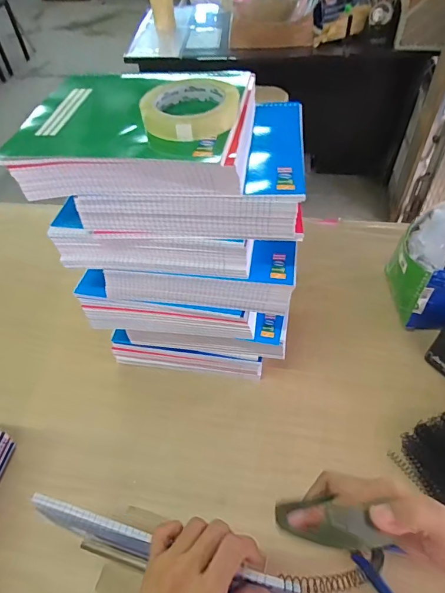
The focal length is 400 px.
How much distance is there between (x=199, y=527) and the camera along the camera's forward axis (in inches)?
13.02

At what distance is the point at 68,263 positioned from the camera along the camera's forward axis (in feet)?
1.734

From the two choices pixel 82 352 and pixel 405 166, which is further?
pixel 405 166

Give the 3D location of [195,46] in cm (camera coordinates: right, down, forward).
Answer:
(-14.4, -132.0, 208.5)

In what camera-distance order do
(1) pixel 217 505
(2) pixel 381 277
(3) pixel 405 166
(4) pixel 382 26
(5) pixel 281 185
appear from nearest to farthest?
1. (5) pixel 281 185
2. (1) pixel 217 505
3. (2) pixel 381 277
4. (4) pixel 382 26
5. (3) pixel 405 166

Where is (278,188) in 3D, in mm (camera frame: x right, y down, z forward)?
(61, -116, 426)

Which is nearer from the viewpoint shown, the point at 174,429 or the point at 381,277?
the point at 174,429

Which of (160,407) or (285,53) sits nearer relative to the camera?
(160,407)

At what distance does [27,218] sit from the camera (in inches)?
36.58

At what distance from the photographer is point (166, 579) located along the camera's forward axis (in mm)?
302

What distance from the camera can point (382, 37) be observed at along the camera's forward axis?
1.893m

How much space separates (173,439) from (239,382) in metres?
0.134

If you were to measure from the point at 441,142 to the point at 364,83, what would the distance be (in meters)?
0.545

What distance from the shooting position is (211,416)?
2.012ft

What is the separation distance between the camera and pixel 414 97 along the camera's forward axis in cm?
217.3

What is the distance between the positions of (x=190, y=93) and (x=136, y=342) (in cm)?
38.9

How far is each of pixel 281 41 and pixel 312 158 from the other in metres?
0.807

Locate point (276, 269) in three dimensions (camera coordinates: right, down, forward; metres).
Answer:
(0.070, -0.034, 0.506)

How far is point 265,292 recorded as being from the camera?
0.506 m

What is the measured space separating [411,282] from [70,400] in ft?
1.998

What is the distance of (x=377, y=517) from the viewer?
26.9 centimetres

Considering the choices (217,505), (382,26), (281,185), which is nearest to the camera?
(281,185)

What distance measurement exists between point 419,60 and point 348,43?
38.1cm
